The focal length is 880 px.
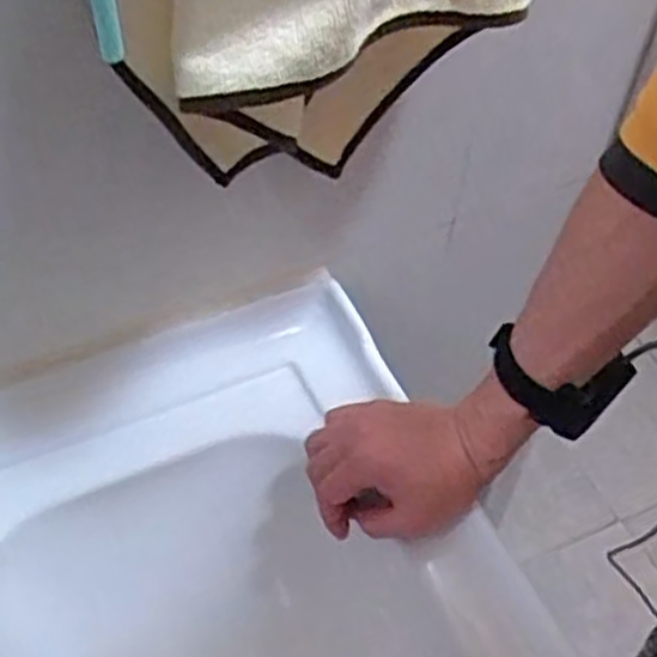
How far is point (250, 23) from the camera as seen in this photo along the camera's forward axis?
451 mm

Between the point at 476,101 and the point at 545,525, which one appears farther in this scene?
the point at 545,525

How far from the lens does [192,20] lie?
454 mm

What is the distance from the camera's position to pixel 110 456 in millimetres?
688

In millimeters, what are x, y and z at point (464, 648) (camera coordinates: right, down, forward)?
(116, 271, 737)

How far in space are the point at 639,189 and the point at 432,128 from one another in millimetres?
238

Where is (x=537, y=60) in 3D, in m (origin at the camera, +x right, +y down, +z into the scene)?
(0.158, -0.202, 0.701)

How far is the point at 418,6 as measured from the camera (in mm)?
521

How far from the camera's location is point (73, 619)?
25.63 inches

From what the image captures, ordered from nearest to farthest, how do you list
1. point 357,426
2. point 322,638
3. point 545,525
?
point 357,426 < point 322,638 < point 545,525

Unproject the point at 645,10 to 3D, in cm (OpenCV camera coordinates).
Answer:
(24.3, -24.3, 71.7)

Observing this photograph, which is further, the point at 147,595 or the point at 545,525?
the point at 545,525

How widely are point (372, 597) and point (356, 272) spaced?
0.928 ft

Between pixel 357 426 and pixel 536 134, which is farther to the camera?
pixel 536 134

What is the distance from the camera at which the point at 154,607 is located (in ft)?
2.223

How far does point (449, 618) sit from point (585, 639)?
772 millimetres

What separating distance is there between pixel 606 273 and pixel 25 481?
0.443 meters

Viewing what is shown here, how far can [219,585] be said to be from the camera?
696mm

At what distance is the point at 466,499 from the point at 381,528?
6.5cm

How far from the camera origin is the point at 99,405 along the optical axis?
0.702 m

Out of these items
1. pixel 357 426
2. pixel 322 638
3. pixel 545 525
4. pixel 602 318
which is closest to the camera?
pixel 602 318

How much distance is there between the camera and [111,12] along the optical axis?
42.0 centimetres

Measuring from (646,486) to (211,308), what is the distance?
3.580ft
